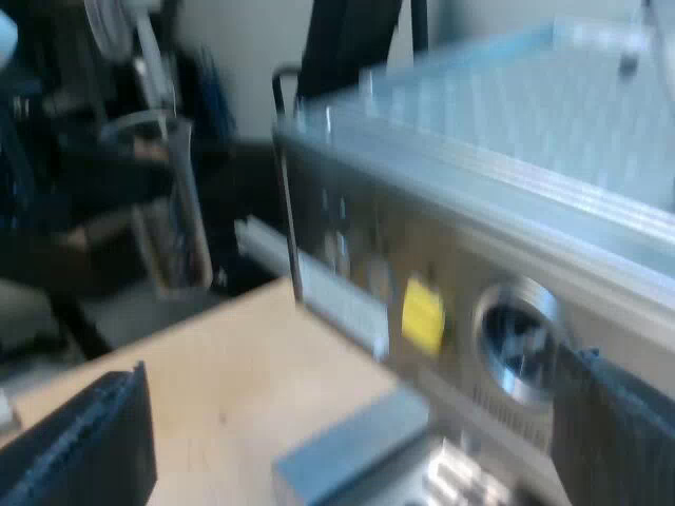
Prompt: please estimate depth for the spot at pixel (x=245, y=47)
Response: ~2146 mm

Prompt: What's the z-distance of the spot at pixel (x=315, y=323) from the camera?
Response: ~723 mm

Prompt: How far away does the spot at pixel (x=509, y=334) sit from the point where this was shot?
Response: ~231 mm

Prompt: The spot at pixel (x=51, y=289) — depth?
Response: ~1029 mm

